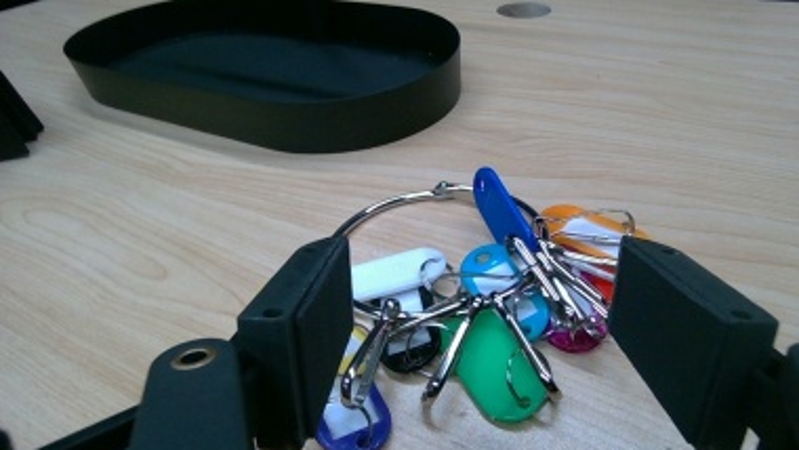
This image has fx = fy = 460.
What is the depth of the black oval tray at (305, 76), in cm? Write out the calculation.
Physical size ≈ 24.6 cm
Opposite edges: (80, 76), (459, 76)
Size in the image = 459 - 80 = 379 px
Depth = focal length * physical size / size in the image = 460 * 24.6 / 379 = 29.9 cm
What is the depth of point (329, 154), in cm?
24.7
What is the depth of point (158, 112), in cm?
28.1
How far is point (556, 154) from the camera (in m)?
0.237
